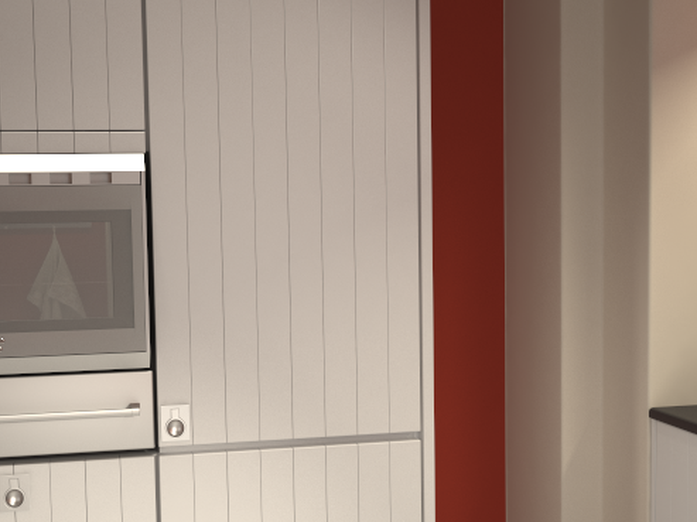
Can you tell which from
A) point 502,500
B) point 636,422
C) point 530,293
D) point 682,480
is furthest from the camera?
point 502,500

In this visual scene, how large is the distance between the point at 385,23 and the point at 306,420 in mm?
927

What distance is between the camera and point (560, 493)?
3371 mm

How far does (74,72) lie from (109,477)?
35.1 inches

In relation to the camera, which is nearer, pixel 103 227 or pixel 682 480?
pixel 103 227

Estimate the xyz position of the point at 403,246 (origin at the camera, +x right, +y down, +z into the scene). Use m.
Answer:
(0.13, -0.03, 2.91)

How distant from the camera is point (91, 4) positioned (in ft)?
8.94

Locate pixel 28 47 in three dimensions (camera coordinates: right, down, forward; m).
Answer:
(-0.68, -0.46, 2.70)

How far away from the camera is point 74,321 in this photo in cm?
272

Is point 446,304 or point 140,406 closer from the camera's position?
point 140,406

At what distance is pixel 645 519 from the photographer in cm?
314

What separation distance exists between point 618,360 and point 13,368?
1539mm

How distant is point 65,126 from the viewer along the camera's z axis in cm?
272

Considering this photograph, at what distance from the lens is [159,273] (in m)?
2.78

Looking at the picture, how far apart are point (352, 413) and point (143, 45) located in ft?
3.14

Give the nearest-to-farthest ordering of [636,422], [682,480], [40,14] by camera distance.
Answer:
1. [40,14]
2. [682,480]
3. [636,422]

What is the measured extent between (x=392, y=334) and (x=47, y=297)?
0.79 metres

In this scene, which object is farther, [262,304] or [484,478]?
[484,478]

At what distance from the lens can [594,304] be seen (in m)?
3.36

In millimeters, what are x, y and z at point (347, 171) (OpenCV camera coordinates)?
(-3, -203, 2874)

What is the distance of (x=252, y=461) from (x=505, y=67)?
150cm

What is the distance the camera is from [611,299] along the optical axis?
3.31m

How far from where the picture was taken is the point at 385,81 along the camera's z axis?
288 centimetres
